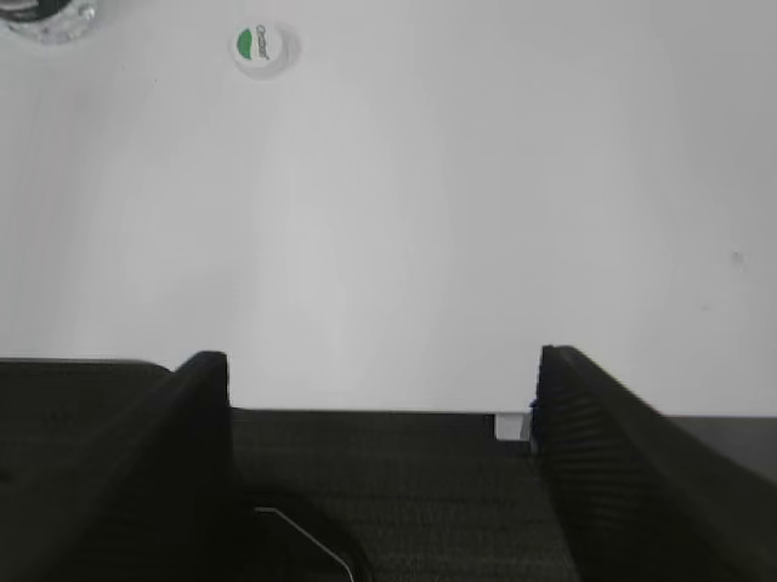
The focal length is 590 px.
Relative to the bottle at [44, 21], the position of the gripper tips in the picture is lower.
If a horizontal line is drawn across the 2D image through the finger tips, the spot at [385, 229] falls above it.
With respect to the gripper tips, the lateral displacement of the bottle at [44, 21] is 18.9cm to the left.
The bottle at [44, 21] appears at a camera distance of 34.2cm.
